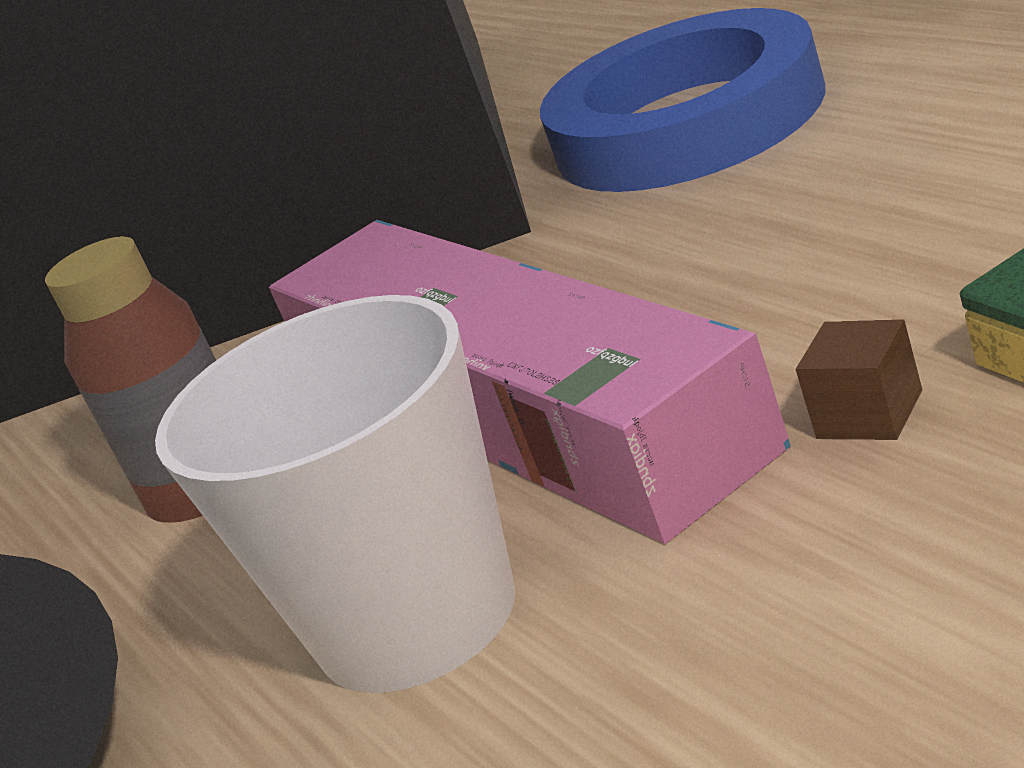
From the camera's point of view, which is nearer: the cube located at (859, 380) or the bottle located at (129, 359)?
the cube
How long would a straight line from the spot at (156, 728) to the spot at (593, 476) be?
13.7 centimetres
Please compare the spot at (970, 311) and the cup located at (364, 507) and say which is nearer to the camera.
the cup located at (364, 507)
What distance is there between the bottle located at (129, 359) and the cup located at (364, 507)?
15.3 centimetres
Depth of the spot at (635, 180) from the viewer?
65.1 centimetres
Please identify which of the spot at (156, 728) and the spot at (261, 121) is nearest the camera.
the spot at (156, 728)
